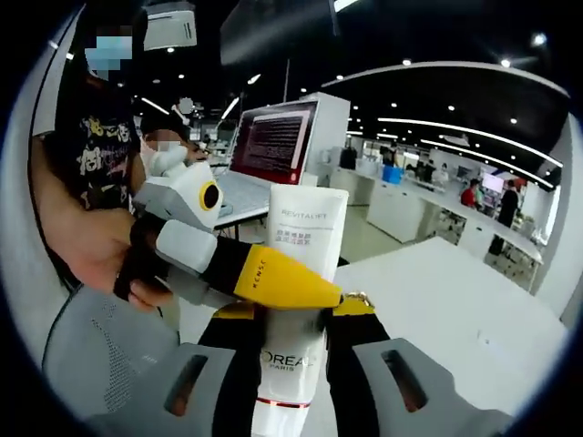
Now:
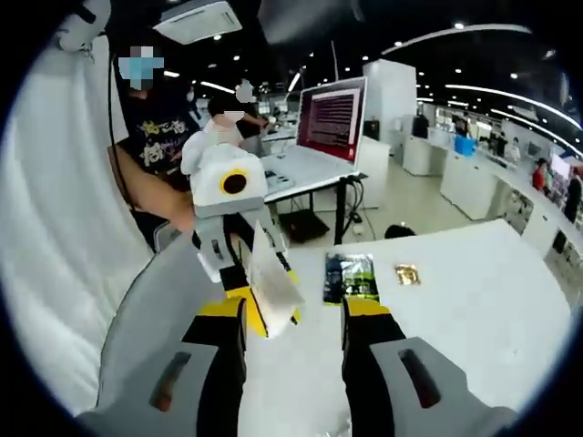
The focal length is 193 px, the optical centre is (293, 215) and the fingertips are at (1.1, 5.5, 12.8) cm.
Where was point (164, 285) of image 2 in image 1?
[84, 334]
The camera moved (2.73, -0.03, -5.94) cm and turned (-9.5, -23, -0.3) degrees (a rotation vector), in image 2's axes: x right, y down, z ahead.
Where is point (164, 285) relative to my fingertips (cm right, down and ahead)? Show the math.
In image 1: (84, 334)
Lens distortion: too large to triangulate
Depth: about 24.5 cm
Right of the camera: about -20.7 cm
Down from the camera: about 11.3 cm
From the fingertips = (right, down, depth) - fingertips = (-20.7, 11.3, 24.5) - (1.1, 5.5, 12.8) = (-21.8, 5.8, 11.7) cm
Between the fingers? no
